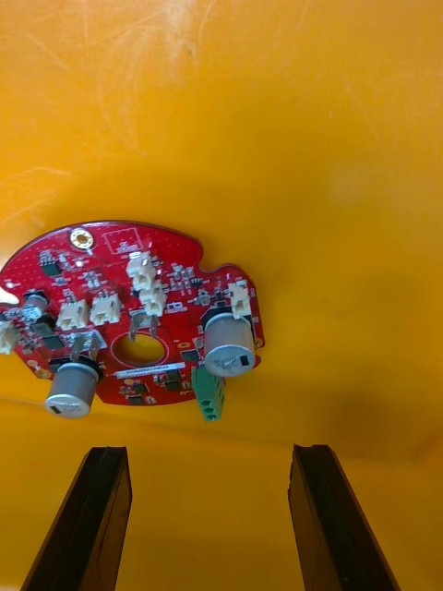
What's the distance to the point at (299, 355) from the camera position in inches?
5.8 in

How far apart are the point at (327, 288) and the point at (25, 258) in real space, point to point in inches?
3.9 in

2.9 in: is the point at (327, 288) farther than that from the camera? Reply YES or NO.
YES

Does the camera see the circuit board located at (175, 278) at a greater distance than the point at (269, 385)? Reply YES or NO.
NO

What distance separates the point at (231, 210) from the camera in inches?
4.5 in

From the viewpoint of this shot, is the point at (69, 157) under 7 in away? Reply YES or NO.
YES

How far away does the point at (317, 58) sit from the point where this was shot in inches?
3.7 in

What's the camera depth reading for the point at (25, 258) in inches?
4.2 in

